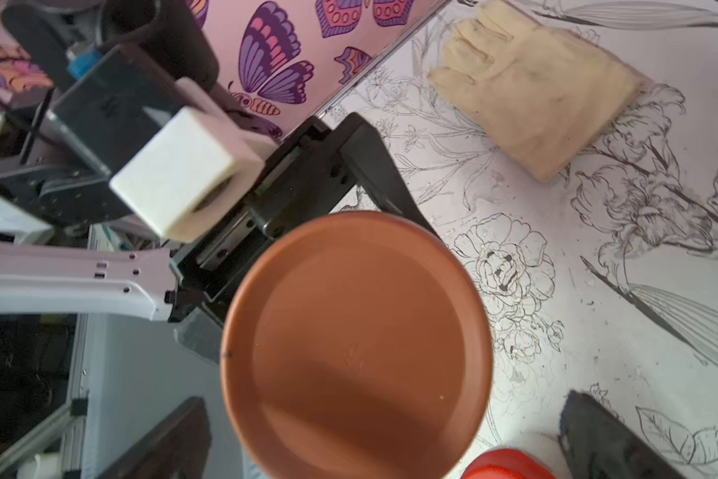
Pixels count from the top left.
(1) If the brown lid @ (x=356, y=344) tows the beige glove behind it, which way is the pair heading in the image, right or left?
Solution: left
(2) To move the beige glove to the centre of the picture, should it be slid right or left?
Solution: left
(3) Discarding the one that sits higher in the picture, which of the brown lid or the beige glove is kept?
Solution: the brown lid
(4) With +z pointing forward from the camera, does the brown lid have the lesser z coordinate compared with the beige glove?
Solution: yes
